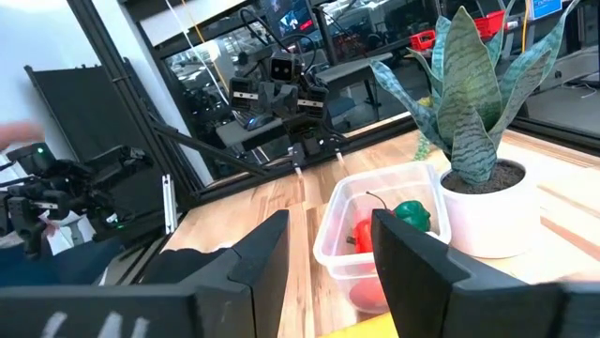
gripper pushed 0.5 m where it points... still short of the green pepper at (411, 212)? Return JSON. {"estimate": false}
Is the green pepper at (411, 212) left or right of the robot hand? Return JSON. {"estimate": "right"}
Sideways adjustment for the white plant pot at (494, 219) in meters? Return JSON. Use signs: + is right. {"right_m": 0.172}
